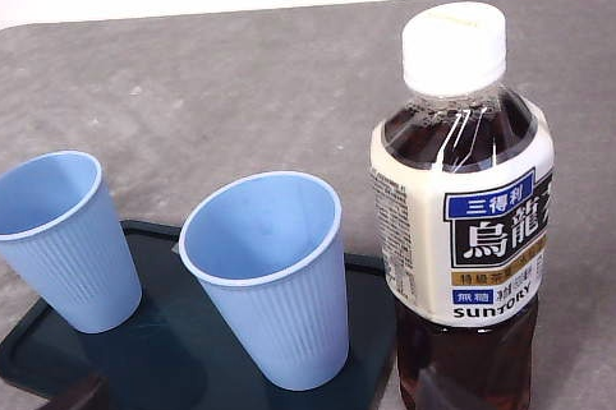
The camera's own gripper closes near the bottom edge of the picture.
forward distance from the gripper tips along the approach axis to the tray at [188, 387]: 19.4 cm.
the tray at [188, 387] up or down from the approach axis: Down.
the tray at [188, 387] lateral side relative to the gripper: Left.
